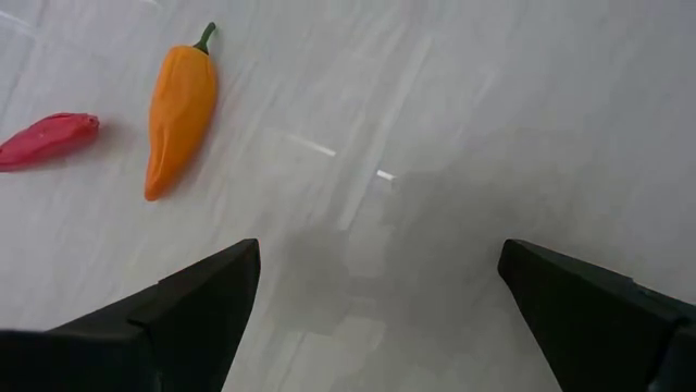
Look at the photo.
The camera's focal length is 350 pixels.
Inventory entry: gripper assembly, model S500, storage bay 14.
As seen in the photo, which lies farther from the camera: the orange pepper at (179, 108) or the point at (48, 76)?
The point at (48, 76)

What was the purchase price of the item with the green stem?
The photograph cannot show that.

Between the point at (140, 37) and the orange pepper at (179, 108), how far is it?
Approx. 4.2 centimeters

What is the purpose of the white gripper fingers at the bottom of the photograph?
The gripper fingers at the bottom of the photograph are black, not white.

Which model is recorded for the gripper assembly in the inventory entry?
The recorded model is S500.

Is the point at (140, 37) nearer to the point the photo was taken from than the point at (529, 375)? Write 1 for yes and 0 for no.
0

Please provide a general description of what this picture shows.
The picture shows an orange pepper with a green stem and a red pepper-like object on a pale grey, slightly reflective surface, with two black gripper fingers in the lower corners.

